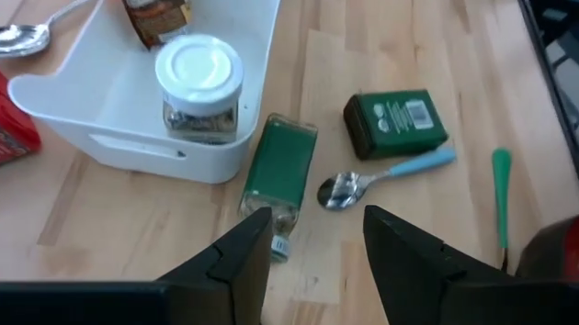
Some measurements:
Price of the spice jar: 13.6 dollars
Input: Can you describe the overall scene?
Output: A dark two-fingered gripper is over a light wooden surface. A white bin with jars in it sits at the upper left, and a bottle lying on its side, a spoon and a small green box are spread out beside it. Parts of a red object and another spoon show at the left edge.
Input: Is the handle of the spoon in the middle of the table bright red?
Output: No, the handle of that spoon is light blue.
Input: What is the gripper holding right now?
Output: Nothing, it looks empty
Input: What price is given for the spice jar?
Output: The spice jar is priced at 13.6 dollars.
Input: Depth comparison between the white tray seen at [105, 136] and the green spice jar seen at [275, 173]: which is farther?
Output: The green spice jar
